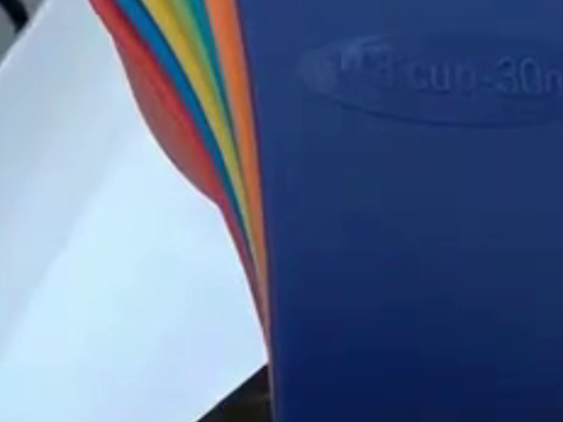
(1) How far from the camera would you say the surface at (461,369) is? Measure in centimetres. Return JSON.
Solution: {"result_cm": 6.9}
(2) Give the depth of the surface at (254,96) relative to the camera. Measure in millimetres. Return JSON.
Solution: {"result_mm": 69}
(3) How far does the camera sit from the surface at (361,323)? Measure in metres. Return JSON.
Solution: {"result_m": 0.069}
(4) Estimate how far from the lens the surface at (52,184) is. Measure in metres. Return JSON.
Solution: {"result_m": 0.317}
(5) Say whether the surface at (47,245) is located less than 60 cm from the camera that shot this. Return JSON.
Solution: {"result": true}
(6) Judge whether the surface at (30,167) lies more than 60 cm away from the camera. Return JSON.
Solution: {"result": false}
